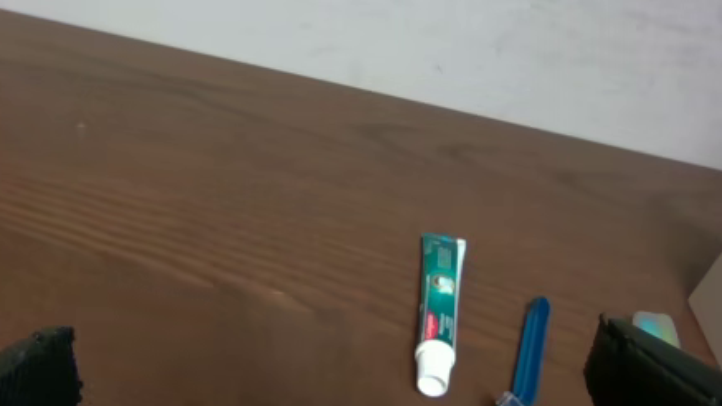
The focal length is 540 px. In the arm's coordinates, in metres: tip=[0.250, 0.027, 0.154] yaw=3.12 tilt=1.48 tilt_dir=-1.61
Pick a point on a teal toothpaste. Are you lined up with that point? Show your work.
Teal toothpaste: at (441, 248)
Where the gripper would land if it went straight down: below the picture
Offset right in the picture ≈ 0.112 m
Offset up in the picture ≈ 0.222 m
Picture right, in the arm's axes = (cos(yaw), sin(yaw)) = (cos(3.12), sin(3.12)) = (-1.000, 0.022)
Picture up, in the arm's axes = (-sin(yaw), cos(yaw)) = (-0.022, -1.000)
Move = offset right × picture right + offset up × picture up = 0.112 × (-1.000, 0.022) + 0.222 × (-0.022, -1.000) = (-0.117, -0.220) m
New position = tip + move = (0.250, 0.027) + (-0.117, -0.220) = (0.133, -0.193) m
Length of the move = √((-0.117)² + (-0.220)²) = 0.249 m
Lined up (within 0.02 m)? 0.249 ≥ 0.02, so no
